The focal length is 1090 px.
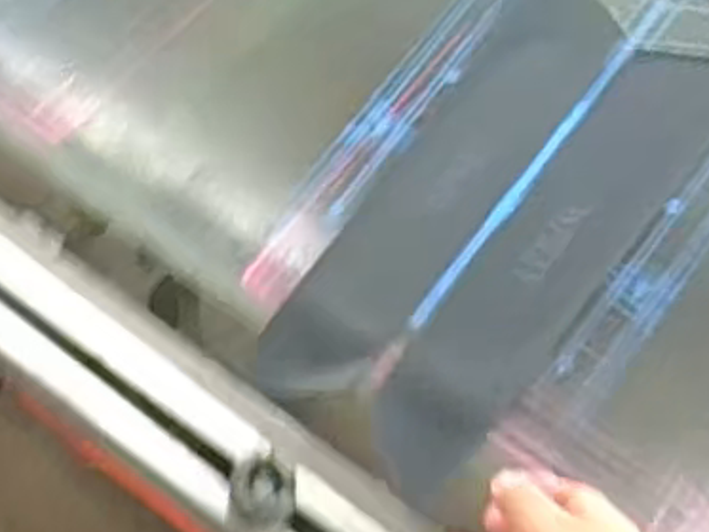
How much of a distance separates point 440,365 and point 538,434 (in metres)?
0.072

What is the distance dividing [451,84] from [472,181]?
0.272 ft

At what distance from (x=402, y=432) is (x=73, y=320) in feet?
0.705

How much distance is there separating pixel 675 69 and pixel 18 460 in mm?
915

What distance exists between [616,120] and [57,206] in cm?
41.0

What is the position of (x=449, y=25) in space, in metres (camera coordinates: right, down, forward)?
(0.072, -0.187, 0.852)

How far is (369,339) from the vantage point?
0.710m

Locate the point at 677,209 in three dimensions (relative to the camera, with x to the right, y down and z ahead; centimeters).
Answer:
(22.2, -4.0, 78.7)

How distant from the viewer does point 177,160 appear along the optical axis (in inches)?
30.38

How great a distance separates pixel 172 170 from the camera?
0.765 metres

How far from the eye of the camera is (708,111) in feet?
2.730

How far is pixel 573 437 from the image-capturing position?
2.309ft

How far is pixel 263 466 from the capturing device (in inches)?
24.15

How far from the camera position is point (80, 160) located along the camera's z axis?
762 millimetres

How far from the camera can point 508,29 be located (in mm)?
852

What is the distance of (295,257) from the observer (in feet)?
2.425

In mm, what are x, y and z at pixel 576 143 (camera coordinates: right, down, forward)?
(158, -89, 806)

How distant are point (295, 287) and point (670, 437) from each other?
25.2cm
